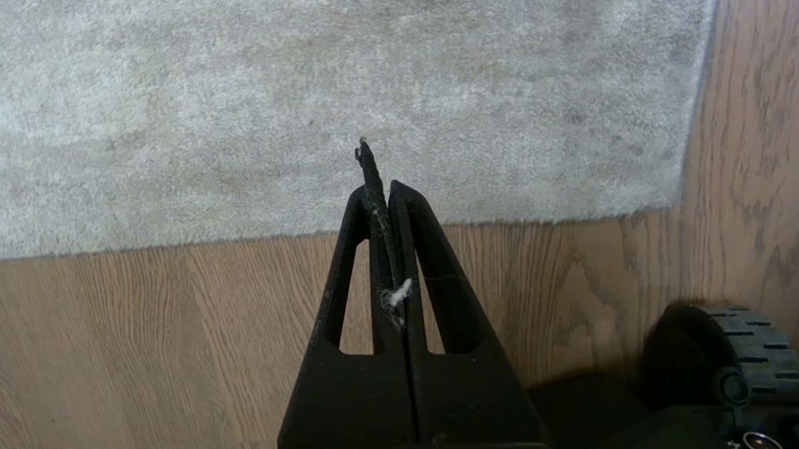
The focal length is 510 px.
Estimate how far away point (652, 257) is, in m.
0.513
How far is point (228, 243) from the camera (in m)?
0.524
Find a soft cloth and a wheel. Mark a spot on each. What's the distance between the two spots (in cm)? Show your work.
Soft cloth: at (116, 91), depth ≈ 45.8 cm
Wheel: at (707, 337), depth ≈ 45.9 cm
Difference in the image plane ≈ 57.7 cm
Depth difference = 45.9 − 45.8 = 0.1 cm
Distance = √(difference in the image plane² + depth difference²) = √(57.7² + 0.1²) = 57.7 cm
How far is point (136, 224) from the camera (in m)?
0.512
